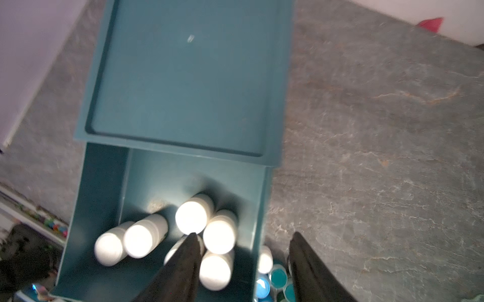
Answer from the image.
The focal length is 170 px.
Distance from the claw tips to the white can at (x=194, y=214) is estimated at 0.100 m.
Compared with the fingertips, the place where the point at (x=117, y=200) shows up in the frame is higher.
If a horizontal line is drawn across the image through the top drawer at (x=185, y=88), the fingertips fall below it.
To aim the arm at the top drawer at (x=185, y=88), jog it 0.052 m left and 0.064 m up.
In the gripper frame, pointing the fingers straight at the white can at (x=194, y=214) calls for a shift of 0.052 m left and 0.052 m down.
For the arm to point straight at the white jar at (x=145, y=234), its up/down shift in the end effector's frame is 0.071 m down.
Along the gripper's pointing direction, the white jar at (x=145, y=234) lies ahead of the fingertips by 0.060 m.
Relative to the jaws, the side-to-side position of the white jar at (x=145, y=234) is 0.105 m left.
